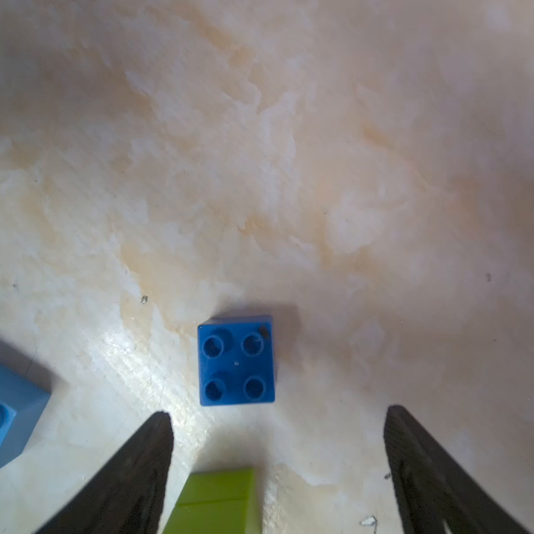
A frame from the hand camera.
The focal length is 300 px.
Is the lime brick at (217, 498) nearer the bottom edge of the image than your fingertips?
Yes.
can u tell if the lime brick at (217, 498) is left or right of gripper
Left, that's it.
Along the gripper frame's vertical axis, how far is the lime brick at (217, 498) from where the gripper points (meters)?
The gripper should go 0.051 m down.
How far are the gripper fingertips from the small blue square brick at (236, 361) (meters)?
Distance is 0.036 m.
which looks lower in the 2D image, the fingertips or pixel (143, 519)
Pixel (143, 519) is lower in the 2D image.
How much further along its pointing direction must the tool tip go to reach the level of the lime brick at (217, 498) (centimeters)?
Around 0.6 cm forward.
